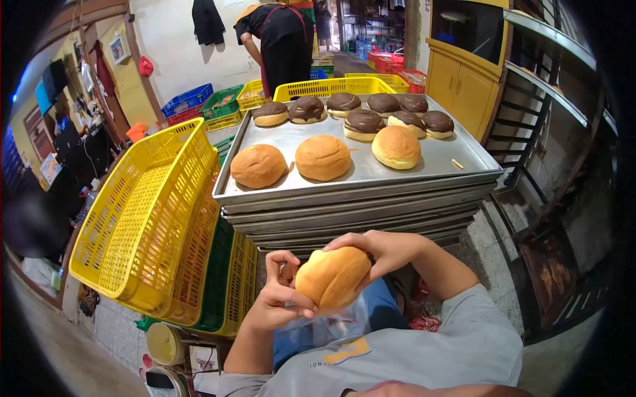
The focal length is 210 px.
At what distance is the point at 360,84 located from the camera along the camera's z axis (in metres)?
1.055

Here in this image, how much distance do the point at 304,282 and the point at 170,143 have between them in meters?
0.738

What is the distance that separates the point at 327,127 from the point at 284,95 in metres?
0.573

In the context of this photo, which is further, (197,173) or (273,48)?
(273,48)

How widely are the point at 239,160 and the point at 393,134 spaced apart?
0.327 m

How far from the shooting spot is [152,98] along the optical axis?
2.025 meters

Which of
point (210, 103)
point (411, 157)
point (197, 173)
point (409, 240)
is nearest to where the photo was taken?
point (409, 240)

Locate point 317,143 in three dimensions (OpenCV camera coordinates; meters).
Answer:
(0.009, -0.097, 0.388)

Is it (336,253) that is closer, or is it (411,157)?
(336,253)

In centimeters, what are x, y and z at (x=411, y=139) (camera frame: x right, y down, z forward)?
(21.1, -11.6, 39.1)

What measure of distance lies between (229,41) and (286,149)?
2.114 m

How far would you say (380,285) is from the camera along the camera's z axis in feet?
1.540

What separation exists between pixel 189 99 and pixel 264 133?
201.1 centimetres

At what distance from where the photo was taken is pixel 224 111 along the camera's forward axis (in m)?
1.766

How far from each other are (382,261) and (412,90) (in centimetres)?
192.7

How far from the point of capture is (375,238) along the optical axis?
259 mm

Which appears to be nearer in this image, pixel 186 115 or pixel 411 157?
pixel 411 157

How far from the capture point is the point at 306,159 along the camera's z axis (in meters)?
0.386

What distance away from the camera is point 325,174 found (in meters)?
0.386

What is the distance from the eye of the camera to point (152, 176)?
63.0cm

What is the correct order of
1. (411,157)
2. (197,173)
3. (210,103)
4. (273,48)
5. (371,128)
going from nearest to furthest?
(411,157), (371,128), (197,173), (273,48), (210,103)

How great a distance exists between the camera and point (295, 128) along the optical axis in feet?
1.889

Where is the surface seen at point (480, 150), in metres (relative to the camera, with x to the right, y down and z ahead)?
(0.490, -0.126, 0.434)
